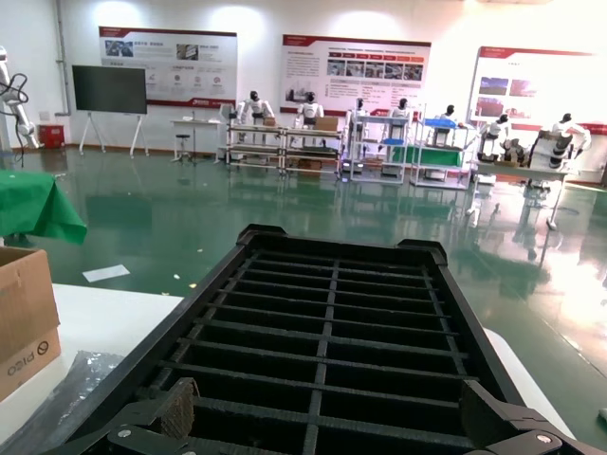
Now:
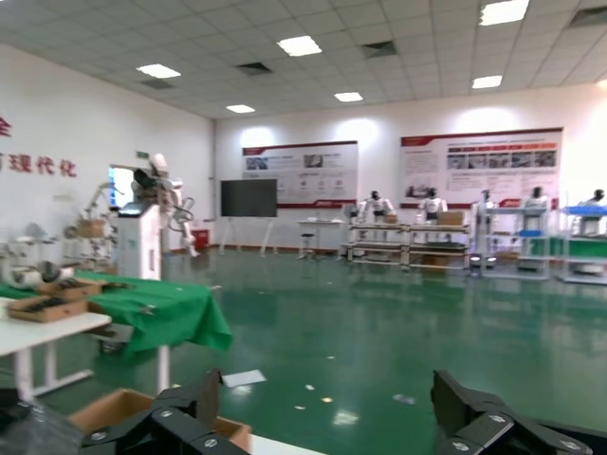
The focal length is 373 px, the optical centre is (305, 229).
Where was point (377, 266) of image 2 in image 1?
[255, 170]
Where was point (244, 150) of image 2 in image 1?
[101, 29]
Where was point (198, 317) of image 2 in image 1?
[40, 207]
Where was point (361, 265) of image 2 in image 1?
[240, 169]
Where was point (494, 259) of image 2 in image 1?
[362, 165]
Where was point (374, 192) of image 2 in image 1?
[253, 93]
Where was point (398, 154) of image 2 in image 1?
[280, 53]
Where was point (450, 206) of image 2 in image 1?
[327, 112]
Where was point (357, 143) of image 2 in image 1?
[236, 36]
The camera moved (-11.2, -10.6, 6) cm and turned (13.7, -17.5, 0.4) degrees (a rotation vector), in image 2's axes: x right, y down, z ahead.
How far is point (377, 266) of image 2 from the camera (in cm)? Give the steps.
Match in image 1: (255, 170)
Lens distortion: small
With the camera's turn undone = (255, 170) rotated by (-13.7, 17.5, -0.4) degrees = (370, 260)
Parallax in x = 370 - 377 = -7 px, too small to triangulate
Depth by eye ~ 685.2 cm
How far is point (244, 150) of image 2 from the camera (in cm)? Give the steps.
Match in image 1: (101, 29)
Lens distortion: small
With the camera's turn undone = (101, 29) rotated by (-13.7, 17.5, -0.4) degrees = (241, 147)
Parallax in x = 241 - 244 = -3 px, too small to triangulate
Depth by eye ~ 820.8 cm
